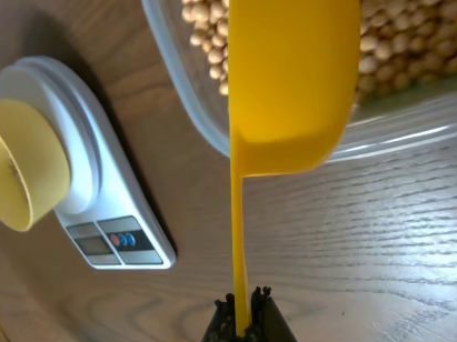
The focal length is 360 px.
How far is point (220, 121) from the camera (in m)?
0.161
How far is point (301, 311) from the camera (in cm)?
28.0
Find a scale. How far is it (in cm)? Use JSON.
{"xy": [103, 212], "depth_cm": 34.4}
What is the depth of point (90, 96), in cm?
29.7
